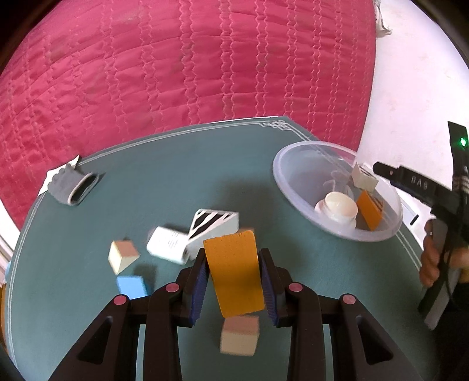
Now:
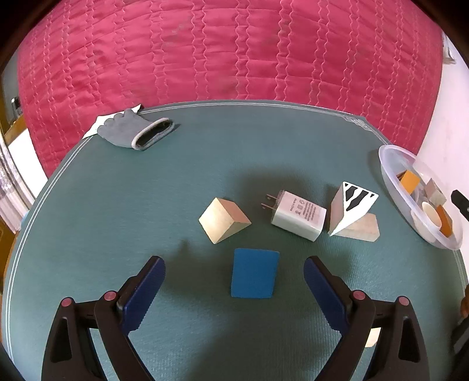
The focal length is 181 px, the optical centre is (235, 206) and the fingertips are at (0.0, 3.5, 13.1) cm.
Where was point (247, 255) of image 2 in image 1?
[122, 282]
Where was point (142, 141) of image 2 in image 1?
[76, 197]
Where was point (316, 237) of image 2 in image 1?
[181, 261]
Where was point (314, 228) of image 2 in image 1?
[176, 254]
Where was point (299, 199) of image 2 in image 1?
[167, 231]
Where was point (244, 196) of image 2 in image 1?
[139, 233]
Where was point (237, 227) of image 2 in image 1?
[128, 261]
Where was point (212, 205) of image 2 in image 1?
[111, 247]
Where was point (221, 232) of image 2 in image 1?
[117, 266]
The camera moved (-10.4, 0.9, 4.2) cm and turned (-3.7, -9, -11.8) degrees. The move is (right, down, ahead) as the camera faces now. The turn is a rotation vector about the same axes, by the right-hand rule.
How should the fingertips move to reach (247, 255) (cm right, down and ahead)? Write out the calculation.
Same point in image 1: (122, 282)
Lens distortion: too large to triangulate
Depth: about 11.6 cm
Right of the camera: about 0.7 cm
Down from the camera: about 3.3 cm
Offset = (right, down, depth) - fingertips = (0.7, 3.3, 11.6) - (0.0, 3.5, 13.1) = (0.7, -0.2, -1.5) cm
Would closing now pinch that exact spot? yes
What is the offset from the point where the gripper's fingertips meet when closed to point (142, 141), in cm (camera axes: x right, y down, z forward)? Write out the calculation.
Same point in image 1: (76, 197)
Lens distortion: too large to triangulate
Depth: about 23.4 cm
Right of the camera: about -14.2 cm
Down from the camera: about -9.8 cm
Offset = (right, down, depth) - fingertips = (-14.2, -9.8, 23.4) - (0.0, 3.5, 13.1) = (-14.2, -13.3, 10.3) cm
Would closing now pinch that exact spot? no
